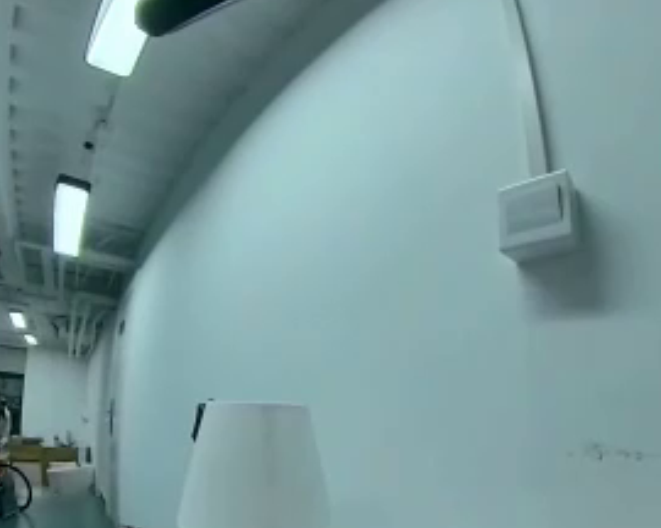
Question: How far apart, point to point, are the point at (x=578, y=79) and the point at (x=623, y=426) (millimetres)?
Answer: 443 millimeters.

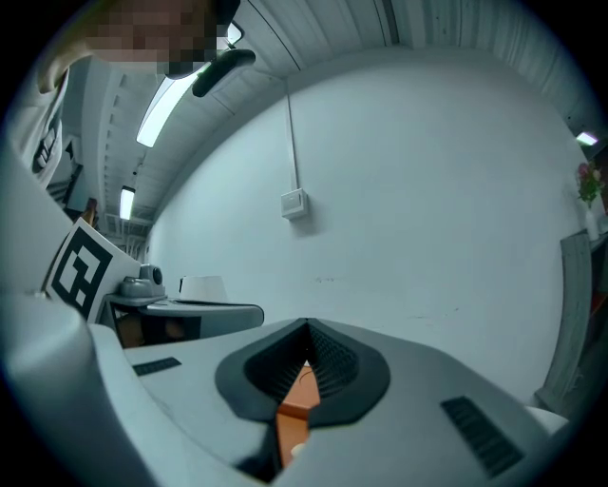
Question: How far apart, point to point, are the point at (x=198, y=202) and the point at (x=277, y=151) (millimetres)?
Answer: 765 millimeters.

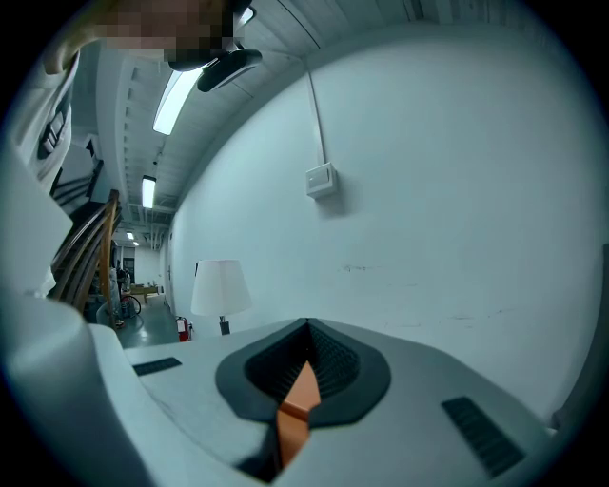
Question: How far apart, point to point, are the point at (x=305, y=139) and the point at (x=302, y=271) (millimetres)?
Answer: 498 millimeters.

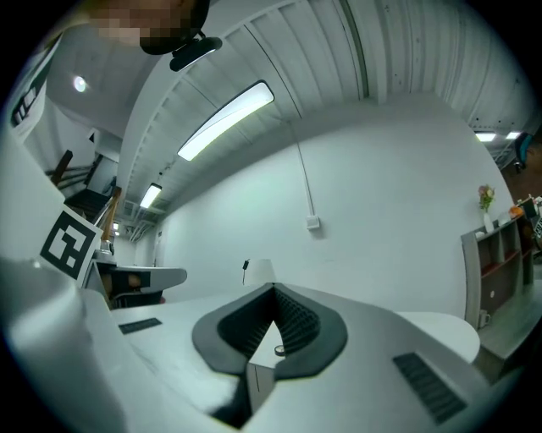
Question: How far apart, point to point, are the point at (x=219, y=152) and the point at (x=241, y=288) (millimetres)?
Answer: 1760 millimeters.

